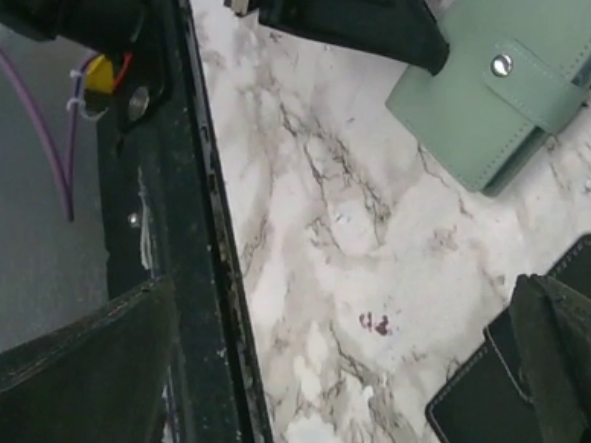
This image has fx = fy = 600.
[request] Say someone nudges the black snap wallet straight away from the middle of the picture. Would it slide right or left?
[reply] right
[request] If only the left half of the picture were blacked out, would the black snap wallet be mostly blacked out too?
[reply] no
